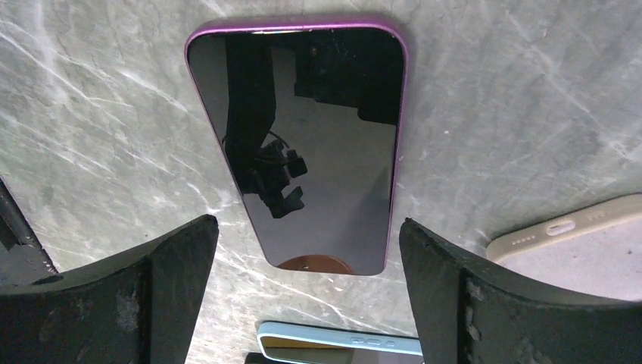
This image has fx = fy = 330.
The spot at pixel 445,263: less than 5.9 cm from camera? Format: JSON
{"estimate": false}
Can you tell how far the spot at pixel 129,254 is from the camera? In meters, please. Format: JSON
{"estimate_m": 0.097}
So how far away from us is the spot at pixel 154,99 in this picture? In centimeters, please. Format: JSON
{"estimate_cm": 13.1}
